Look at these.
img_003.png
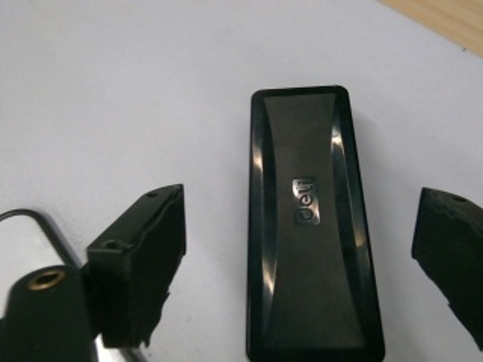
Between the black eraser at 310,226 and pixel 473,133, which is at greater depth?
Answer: pixel 473,133
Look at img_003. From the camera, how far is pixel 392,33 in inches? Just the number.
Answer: 8.0
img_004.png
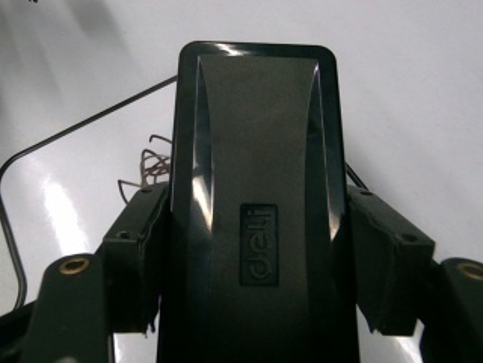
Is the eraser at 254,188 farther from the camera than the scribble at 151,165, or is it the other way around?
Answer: scribble
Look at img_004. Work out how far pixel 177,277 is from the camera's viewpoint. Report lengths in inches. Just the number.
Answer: 2.9
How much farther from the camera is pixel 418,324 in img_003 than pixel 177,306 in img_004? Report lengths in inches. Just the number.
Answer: 2.4
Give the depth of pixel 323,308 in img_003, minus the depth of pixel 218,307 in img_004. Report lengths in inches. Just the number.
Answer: 1.8
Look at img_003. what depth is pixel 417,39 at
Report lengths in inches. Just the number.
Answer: 7.9
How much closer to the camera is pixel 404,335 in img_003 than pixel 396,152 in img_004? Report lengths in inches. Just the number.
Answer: 1.5
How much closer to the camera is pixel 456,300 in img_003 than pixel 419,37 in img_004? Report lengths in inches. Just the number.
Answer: 4.9
